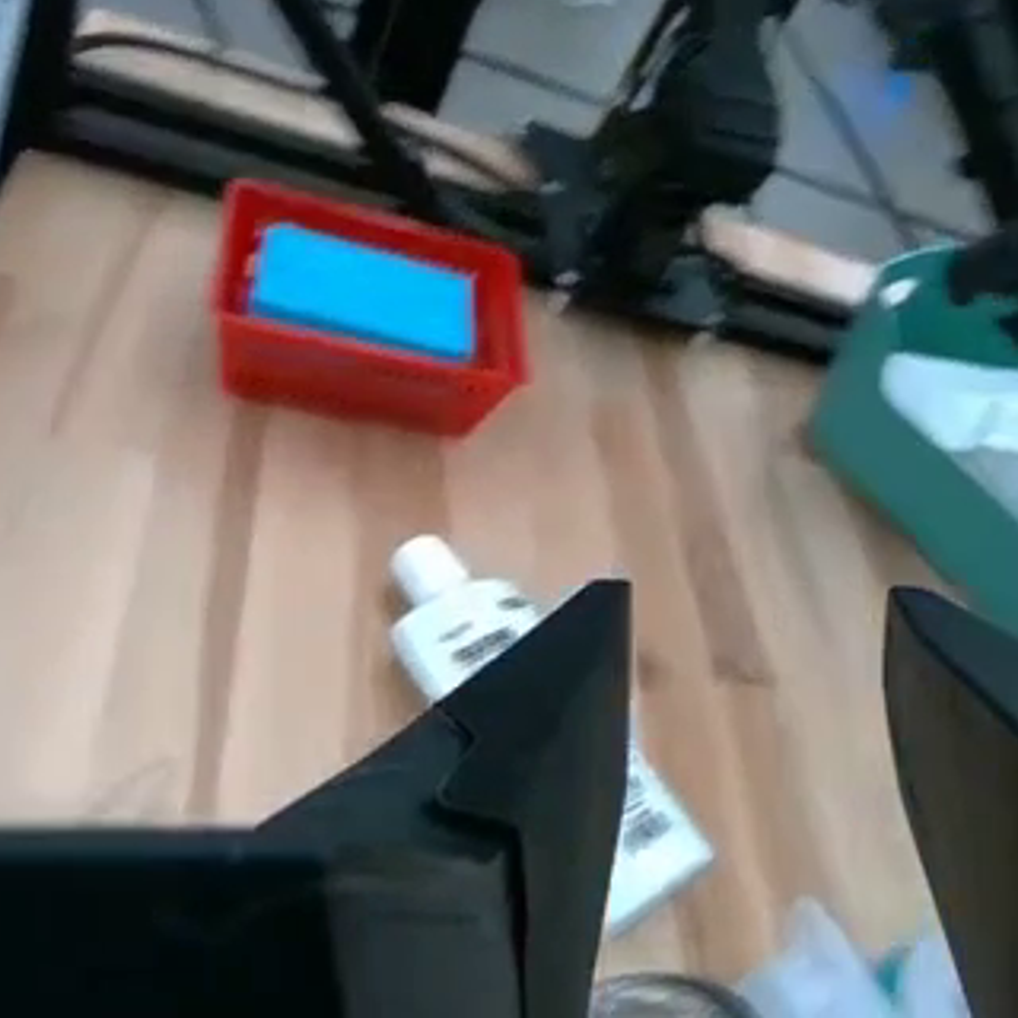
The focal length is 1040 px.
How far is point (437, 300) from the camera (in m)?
0.528
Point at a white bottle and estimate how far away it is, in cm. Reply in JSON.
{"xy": [466, 621], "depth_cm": 42.9}
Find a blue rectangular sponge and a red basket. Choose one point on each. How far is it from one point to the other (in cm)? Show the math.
Blue rectangular sponge: pixel (338, 287), depth: about 49.8 cm
Red basket: pixel (319, 370), depth: about 49.3 cm
Difference in the image plane: about 4.1 cm
Depth difference = 49.8 - 49.3 = 0.5 cm
Straight-line distance = sqrt(difference in the image plane^2 + depth difference^2) = sqrt(4.1^2 + 0.5^2) = 4.1 cm
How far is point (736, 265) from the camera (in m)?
0.787
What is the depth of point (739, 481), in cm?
63.7
